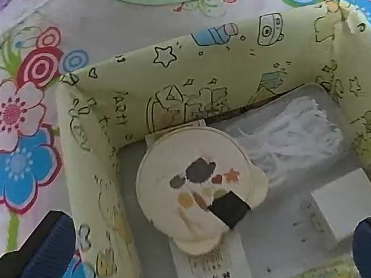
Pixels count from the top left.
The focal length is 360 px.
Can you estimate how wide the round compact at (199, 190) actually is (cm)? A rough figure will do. The span of the round compact at (199, 190) from edge to edge is 7 centimetres.
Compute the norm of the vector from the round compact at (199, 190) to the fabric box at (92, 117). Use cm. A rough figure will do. In the real scene, the round compact at (199, 190) and the fabric box at (92, 117) are separated by 8 centimetres, point to point.
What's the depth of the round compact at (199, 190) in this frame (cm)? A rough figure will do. The depth of the round compact at (199, 190) is 21 centimetres.
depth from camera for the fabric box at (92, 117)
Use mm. The camera is separated from the fabric box at (92, 117) by 207 millimetres.
